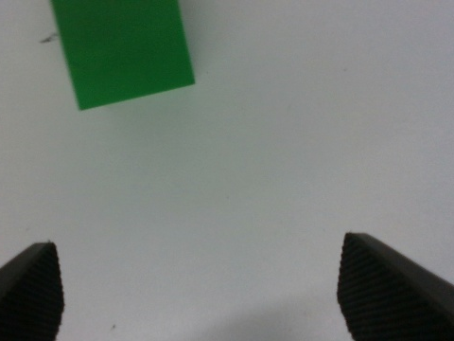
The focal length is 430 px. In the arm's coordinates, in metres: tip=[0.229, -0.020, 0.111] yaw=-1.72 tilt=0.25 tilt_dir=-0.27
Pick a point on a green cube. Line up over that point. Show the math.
Green cube: pixel (123, 36)
Where the gripper would land: (190, 209)
Offset right in the picture ≈ -0.028 m
Offset up in the picture ≈ 0.080 m
Picture right, in the arm's axes = (cos(yaw), sin(yaw)) = (cos(-1.72), sin(-1.72)) = (-0.149, -0.989)
Picture up, in the arm's axes = (-sin(yaw), cos(yaw)) = (0.989, -0.149)
Move = offset right × picture right + offset up × picture up = -0.028 × (-0.149, -0.989) + 0.080 × (0.989, -0.149) = (0.083, 0.016) m
Target = tip + move = (0.229, -0.020) + (0.083, 0.016) = (0.312, -0.004) m
Length of the move = √(0.083² + 0.016²) = 0.085 m
Lined up before moving (within 0.02 m)? 0.085 ≥ 0.02, so no
